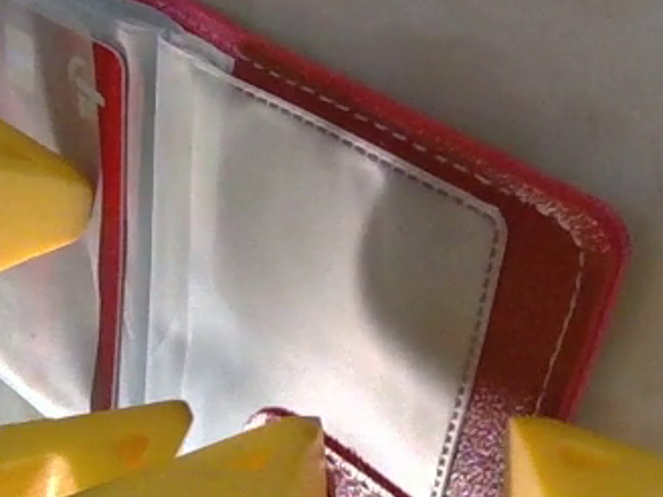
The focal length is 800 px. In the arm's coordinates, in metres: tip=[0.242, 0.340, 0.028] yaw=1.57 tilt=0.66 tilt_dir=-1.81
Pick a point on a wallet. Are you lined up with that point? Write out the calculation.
Wallet: pixel (300, 247)
Spot straight below the gripper: (470, 409)
Gap right in the picture ≈ -0.029 m
Gap up in the picture ≈ 0.015 m
Picture right, in the arm's axes = (cos(yaw), sin(yaw)) = (cos(1.57), sin(1.57)) = (0.001, 1.000)
Picture up, in the arm's axes = (-sin(yaw), cos(yaw)) = (-1.000, 0.001)
Move = gap right * picture right + gap up * picture up = -0.029 * (0.001, 1.000) + 0.015 * (-1.000, 0.001) = (-0.015, -0.029) m
Goal = tip + move = (0.242, 0.340) + (-0.015, -0.029) = (0.227, 0.311) m
Length of the move = sqrt((-0.015)^2 + (-0.029)^2) = 0.033 m
Lined up (within 0.02 m)? 0.033 >= 0.02, so no
